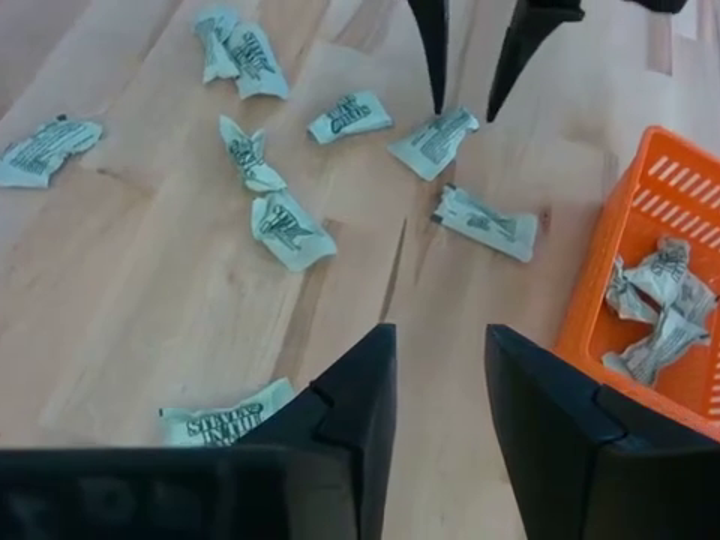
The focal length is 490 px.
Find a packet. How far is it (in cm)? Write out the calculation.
Position in the image: (426, 150)
Edge pixels: (424, 126), (454, 157)
Span in pixels = sqrt((454 - 424)^2 + (157 - 126)^2) = 43 px
Real span: about 2.7 cm
Depth = focal length * real span / span in pixels = 490 * 2.7 / 43 = 30.8 cm
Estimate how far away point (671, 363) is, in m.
0.27
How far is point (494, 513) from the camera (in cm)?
22.8
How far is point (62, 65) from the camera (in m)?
0.27
